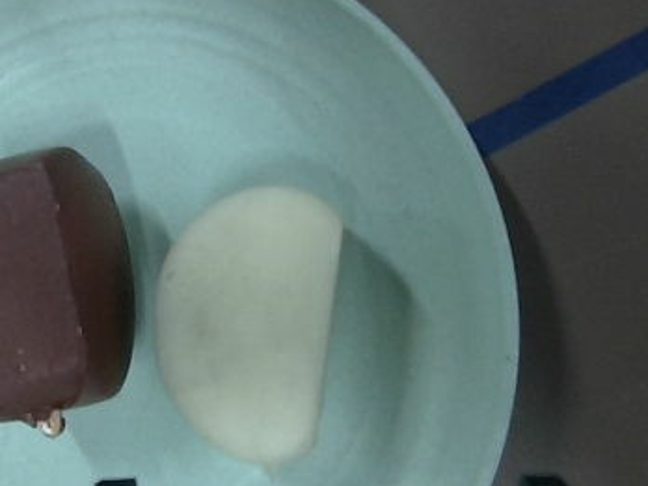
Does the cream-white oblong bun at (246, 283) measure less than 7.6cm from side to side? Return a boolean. True
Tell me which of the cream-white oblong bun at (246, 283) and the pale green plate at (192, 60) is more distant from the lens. the pale green plate
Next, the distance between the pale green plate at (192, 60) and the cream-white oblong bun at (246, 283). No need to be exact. Best guess: 7cm.
